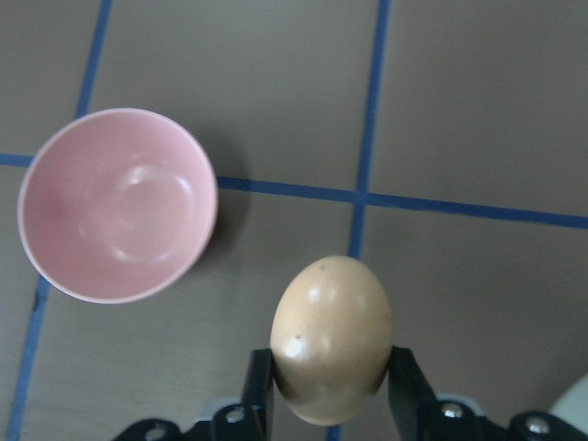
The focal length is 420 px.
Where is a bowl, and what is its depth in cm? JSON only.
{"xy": [119, 193], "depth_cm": 32.0}
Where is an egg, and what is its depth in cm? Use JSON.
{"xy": [332, 328], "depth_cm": 13.6}
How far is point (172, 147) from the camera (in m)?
0.308
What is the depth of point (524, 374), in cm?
31.0
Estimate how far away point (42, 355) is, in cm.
32.3
